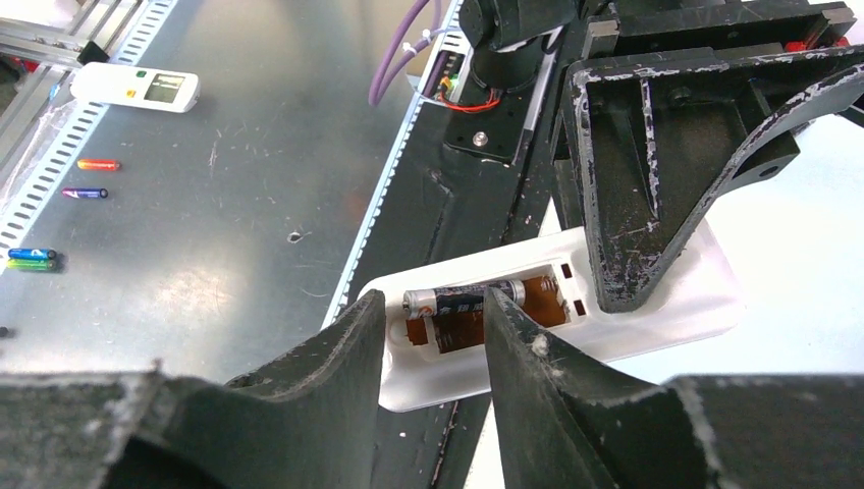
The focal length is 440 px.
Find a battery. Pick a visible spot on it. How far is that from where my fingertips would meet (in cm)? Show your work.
Where the fingertips would meet: pixel (433, 297), depth ≈ 14.9 cm
Battery: pixel (430, 303), depth ≈ 14.6 cm
Ahead = object depth − fingertip depth = 14.6 − 14.9 = -0.3 cm
Right of the fingertips ≈ -0.1 cm
Down from the fingertips ≈ 0.2 cm
Distance = √(ahead² + right² + down²) = √((-0.3)² + (-0.1)² + 0.2²) = 0.4 cm
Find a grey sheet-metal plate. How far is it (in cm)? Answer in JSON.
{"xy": [187, 287], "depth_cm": 40.9}
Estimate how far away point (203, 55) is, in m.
0.506
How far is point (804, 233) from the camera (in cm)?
37.7
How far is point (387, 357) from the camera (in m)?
0.145
